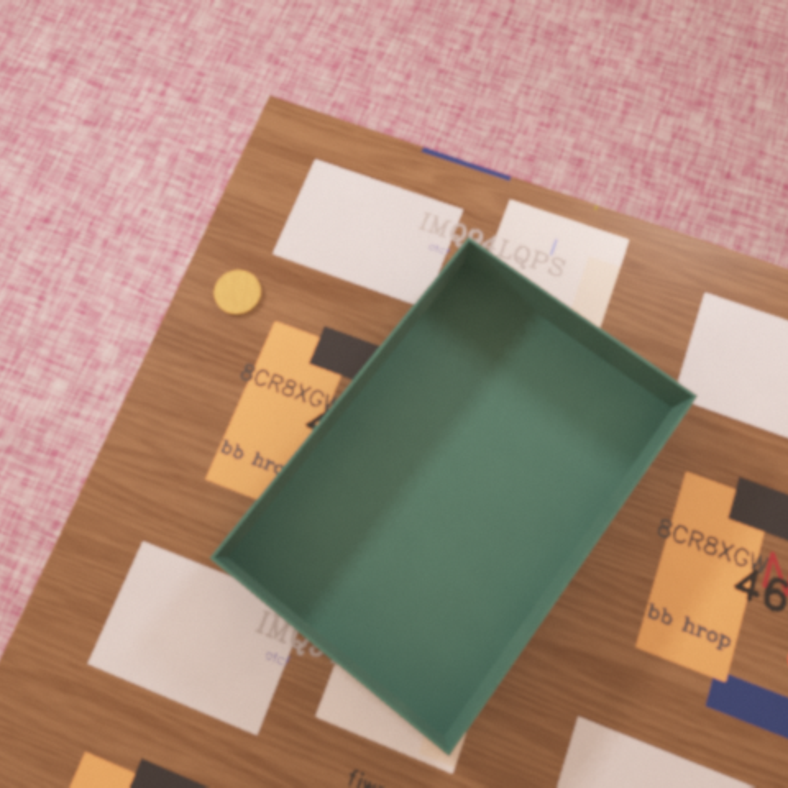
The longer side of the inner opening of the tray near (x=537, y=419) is 193 mm.
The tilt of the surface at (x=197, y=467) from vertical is 90 deg.
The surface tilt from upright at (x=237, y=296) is 90 deg.
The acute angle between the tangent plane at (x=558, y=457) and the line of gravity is 90 deg.
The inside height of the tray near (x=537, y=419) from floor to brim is 27 mm.
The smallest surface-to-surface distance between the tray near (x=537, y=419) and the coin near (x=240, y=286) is 71 mm.
